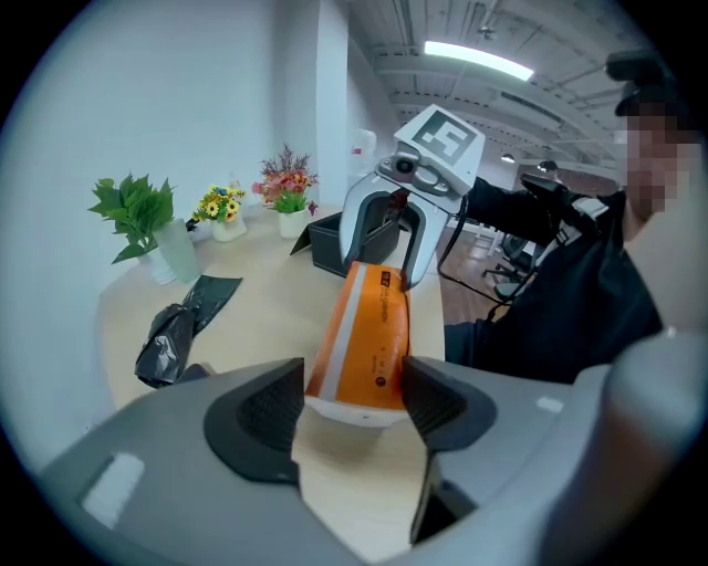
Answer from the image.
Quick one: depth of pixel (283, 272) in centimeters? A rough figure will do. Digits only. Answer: 34
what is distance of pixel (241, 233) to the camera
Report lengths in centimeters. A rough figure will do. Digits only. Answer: 48
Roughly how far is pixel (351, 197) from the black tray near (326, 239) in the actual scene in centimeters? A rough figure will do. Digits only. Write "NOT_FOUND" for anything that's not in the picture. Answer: 14
